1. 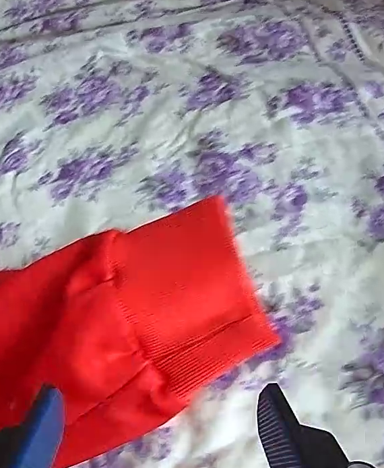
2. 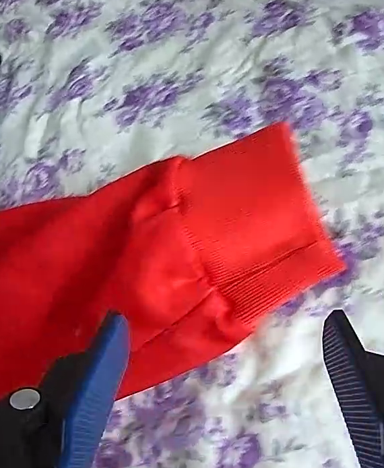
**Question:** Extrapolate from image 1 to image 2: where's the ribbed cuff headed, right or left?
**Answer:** right

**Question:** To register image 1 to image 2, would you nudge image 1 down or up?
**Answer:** up

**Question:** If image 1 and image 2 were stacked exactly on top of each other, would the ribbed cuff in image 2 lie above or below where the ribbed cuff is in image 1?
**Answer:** above

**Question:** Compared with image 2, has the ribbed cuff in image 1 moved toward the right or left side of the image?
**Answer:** left

